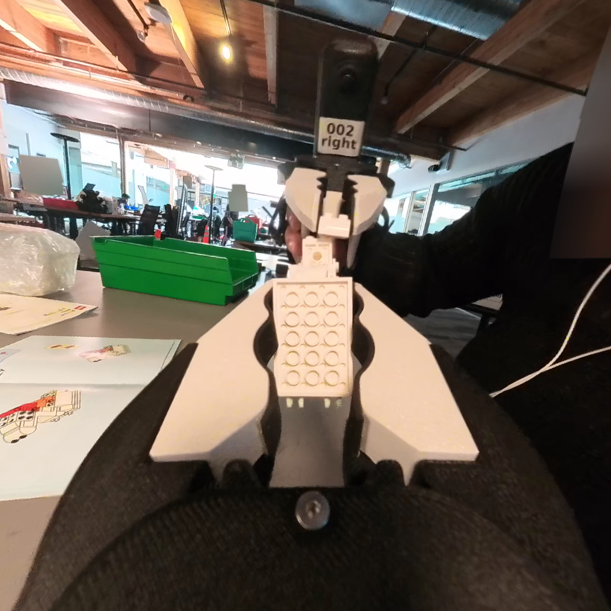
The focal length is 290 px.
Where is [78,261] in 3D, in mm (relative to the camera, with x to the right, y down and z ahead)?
(-2904, -545, 3854)

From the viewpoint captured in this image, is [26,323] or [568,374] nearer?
[568,374]

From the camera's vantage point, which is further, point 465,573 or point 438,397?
point 438,397

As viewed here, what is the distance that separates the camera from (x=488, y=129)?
15.610ft

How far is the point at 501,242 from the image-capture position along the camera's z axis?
350 millimetres

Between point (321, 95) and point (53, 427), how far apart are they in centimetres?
32.8

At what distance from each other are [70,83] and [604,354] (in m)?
7.373

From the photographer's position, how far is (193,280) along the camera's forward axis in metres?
0.597

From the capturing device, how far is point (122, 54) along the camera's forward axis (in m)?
4.876

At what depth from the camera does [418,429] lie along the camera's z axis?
66 millimetres

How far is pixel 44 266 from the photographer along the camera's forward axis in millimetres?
485

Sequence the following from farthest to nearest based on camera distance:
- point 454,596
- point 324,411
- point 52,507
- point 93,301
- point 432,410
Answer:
point 93,301, point 324,411, point 52,507, point 432,410, point 454,596

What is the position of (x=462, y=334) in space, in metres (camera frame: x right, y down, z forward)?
(2.021, 0.385, 3.582)

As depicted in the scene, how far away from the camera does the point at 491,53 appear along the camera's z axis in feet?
10.417

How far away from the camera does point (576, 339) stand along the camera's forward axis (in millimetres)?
219

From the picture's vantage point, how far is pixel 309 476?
0.705 ft

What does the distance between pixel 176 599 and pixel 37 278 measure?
60.7 centimetres

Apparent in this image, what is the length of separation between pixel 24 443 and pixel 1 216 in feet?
11.566

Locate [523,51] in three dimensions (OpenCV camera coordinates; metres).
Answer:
(2.651, -3.052, 3.476)

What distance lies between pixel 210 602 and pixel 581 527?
0.240 m

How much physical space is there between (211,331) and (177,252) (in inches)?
21.03

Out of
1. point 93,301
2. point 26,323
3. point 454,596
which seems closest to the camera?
point 454,596

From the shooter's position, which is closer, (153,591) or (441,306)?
(153,591)
